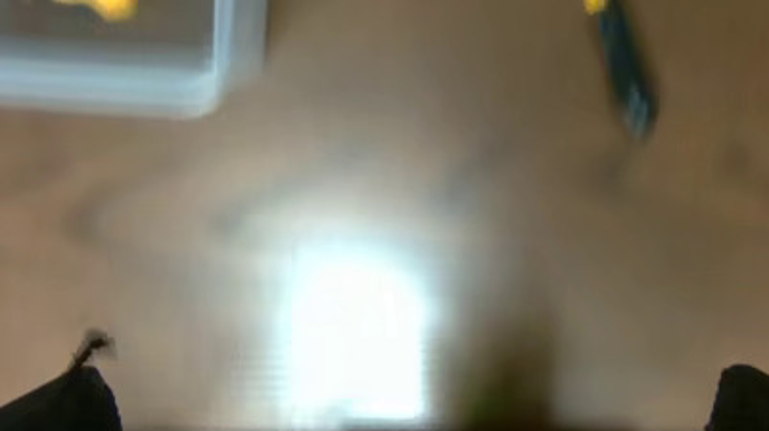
**Question:** The container at pixel column 29, row 81 - right of the hand or not? Write 1 for yes and 0 for no.
**Answer:** 0

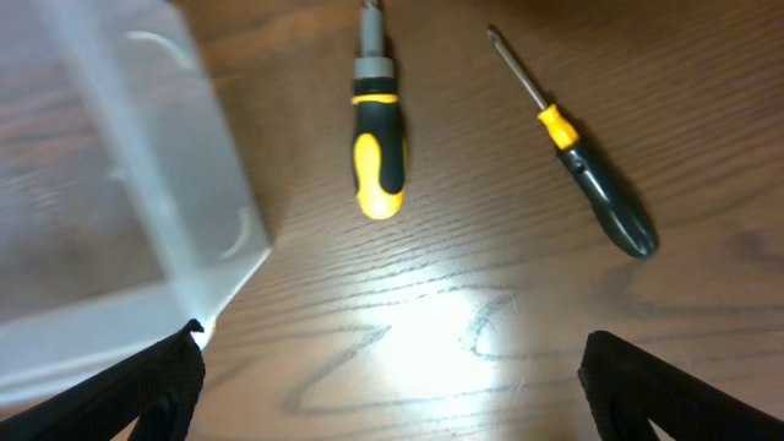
**Question:** The slim black-handled screwdriver at pixel column 588, row 172 - right of the hand or not? Write 1 for yes and 0 for no.
**Answer:** 1

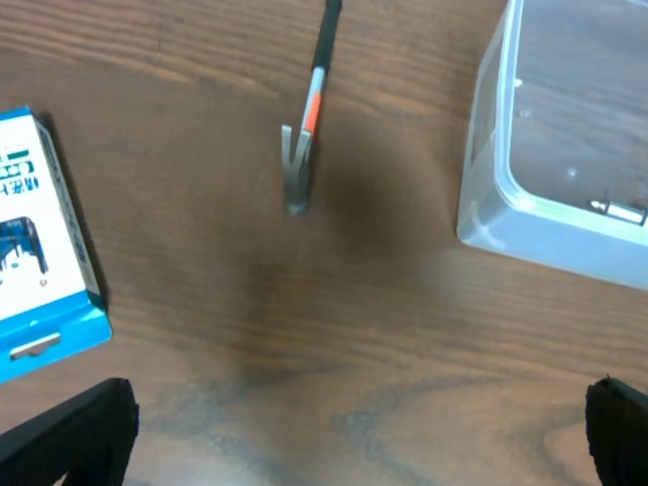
**Question:** The blue packet - right of the hand or not? Write 1 for yes and 0 for no.
**Answer:** 0

